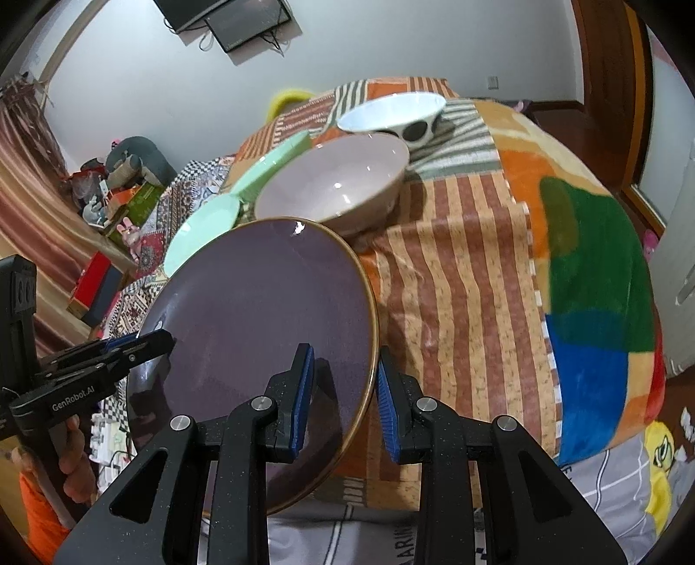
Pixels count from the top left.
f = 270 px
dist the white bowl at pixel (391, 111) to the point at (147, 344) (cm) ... 40.9
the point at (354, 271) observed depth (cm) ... 13.3
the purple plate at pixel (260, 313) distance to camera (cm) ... 15.7
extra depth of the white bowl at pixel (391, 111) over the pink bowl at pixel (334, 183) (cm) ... 4.5
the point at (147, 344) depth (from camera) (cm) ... 15.3
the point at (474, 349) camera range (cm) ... 16.7
